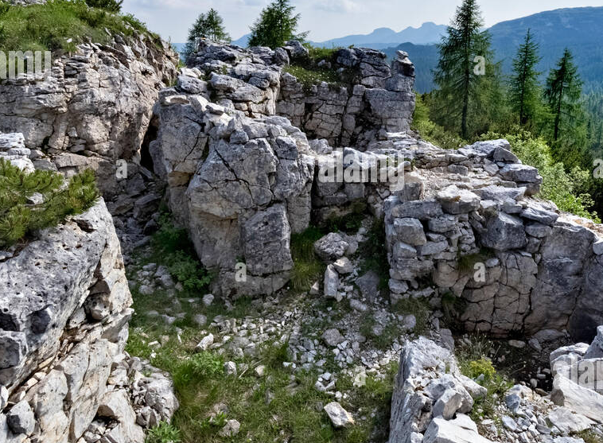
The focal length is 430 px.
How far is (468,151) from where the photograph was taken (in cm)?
1810

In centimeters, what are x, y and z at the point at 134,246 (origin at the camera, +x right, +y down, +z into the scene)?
(-620, 90, 1757)

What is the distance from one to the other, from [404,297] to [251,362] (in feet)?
16.7

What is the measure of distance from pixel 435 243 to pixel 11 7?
66.0ft

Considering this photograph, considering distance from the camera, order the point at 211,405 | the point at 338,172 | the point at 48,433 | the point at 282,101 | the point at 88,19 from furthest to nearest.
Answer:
the point at 282,101, the point at 88,19, the point at 338,172, the point at 211,405, the point at 48,433

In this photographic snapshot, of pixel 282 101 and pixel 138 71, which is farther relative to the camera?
pixel 282 101

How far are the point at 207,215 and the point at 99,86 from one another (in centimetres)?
743

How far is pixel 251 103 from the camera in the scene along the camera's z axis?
2058 centimetres

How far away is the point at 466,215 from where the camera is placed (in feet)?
45.9

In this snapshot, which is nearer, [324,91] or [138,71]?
[138,71]

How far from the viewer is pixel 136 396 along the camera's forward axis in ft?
37.5

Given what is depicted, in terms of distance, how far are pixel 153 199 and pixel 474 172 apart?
1360cm

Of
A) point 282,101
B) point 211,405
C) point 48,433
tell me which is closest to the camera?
point 48,433

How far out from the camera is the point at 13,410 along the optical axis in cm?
798

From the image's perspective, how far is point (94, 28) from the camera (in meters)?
19.9

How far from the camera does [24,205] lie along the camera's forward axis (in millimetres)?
8822

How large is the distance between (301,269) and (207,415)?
5402 millimetres

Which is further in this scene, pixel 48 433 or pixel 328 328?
pixel 328 328

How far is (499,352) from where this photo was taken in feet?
44.5

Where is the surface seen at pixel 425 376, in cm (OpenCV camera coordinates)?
(276, 338, 922)

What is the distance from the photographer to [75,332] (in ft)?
32.7

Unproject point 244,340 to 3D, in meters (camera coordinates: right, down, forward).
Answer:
(-1.61, 3.59, 13.55)

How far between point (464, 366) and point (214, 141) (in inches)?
427
